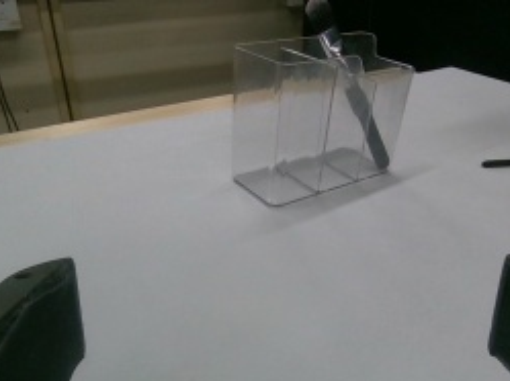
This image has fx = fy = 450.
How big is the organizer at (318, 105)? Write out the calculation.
Physical span ≈ 11.1 cm
Edge pixels: (322, 46), (322, 191)
Span in the image = 191 − 46 = 145 px
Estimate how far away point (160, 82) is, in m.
1.596
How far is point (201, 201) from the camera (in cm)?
32.7
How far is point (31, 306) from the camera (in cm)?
7.4
